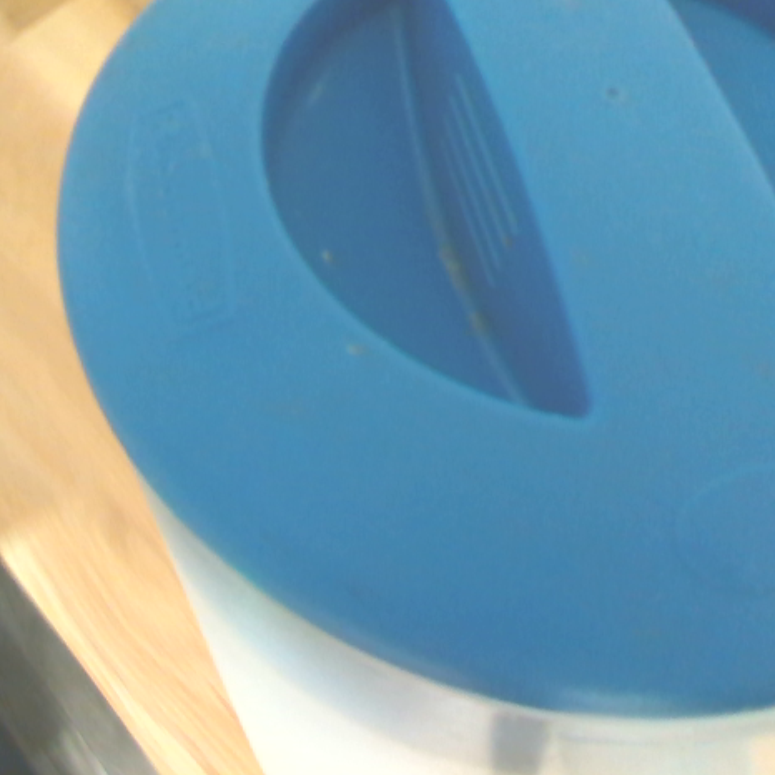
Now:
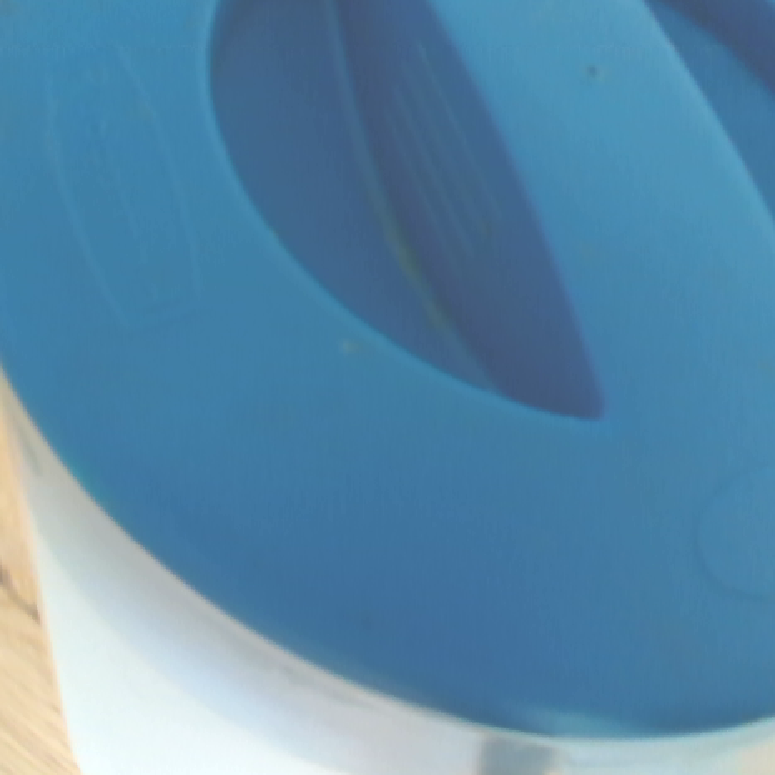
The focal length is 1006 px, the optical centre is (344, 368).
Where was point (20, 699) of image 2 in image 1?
out of view
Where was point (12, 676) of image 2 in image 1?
out of view
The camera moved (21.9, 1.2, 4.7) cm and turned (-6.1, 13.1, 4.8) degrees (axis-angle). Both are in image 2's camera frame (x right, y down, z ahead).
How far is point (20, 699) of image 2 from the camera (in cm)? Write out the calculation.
Match in image 1: out of view, so can't triangulate
Depth by eye ≈ 36.6 cm
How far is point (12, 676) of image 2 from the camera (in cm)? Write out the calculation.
Match in image 1: out of view, so can't triangulate
Depth by eye ≈ 36.8 cm
